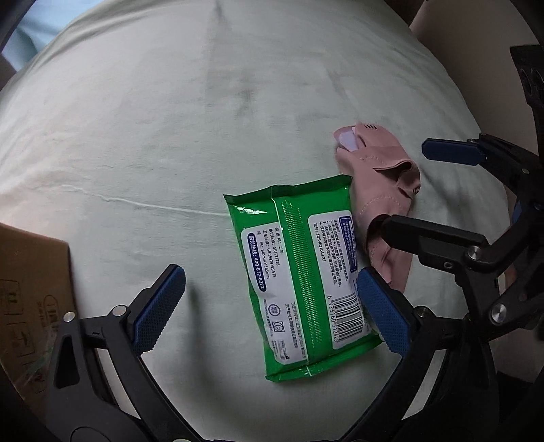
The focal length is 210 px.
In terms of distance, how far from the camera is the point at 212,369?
86 mm

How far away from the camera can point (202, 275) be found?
0.100 meters

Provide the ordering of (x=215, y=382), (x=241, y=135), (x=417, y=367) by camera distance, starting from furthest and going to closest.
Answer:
1. (x=241, y=135)
2. (x=215, y=382)
3. (x=417, y=367)

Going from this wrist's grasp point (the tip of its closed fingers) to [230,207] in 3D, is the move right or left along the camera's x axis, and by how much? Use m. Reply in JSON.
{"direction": "left", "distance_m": 0.021}

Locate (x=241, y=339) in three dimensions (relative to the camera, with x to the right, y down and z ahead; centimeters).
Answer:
(-1.5, 6.3, 9.3)

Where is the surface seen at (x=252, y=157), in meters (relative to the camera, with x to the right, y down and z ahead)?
(-0.011, -0.035, 0.121)

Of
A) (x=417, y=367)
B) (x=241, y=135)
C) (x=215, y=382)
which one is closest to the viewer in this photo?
(x=417, y=367)

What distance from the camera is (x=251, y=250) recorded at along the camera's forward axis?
0.102m

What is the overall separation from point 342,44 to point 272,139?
0.185 m

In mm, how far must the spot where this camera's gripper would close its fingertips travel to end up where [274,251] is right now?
34

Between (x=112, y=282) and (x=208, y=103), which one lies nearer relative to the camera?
(x=112, y=282)

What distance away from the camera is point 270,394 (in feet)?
0.278

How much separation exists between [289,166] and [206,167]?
4.9 centimetres

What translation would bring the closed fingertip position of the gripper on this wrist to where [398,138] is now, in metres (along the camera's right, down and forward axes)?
(0.106, -0.099, 0.013)

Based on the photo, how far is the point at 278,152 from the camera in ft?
0.406

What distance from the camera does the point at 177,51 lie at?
0.469 ft

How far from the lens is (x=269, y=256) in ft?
0.332

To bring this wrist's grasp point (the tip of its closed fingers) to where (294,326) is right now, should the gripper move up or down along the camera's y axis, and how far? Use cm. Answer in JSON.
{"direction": "down", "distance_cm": 2.0}

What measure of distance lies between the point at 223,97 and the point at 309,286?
0.444 ft

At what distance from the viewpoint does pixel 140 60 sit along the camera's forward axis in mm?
136

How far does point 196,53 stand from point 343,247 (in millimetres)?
204

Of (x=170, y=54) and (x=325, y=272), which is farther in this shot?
(x=170, y=54)

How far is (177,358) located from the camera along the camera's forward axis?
85 millimetres

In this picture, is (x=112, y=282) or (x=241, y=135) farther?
(x=241, y=135)

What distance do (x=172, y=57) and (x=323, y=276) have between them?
22.0 cm

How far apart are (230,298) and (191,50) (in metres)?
0.214

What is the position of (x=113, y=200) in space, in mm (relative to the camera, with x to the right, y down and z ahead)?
(-98, -10, 102)
